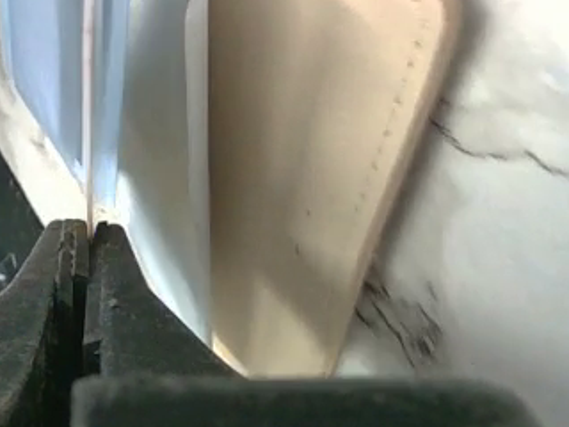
Compute the depth of point [246, 40] in camera coordinates. (in centimetres) 14.2 centimetres
Can you tell how far point [258, 146] is from the camera? (in centimetres) 14.7 centimetres
Would you say point [152, 322] or point [9, 390] is farther from the camera? point [152, 322]
Is it the case that point [20, 358] lies farther from the camera than point [500, 141]? True or false? false
Find the real distance, not the image one, between point [152, 322] and point [258, 146]. (in centimetres) 6.2 centimetres
Estimate the camera's range to point [176, 141]. (in centimetres) 16.2 centimetres
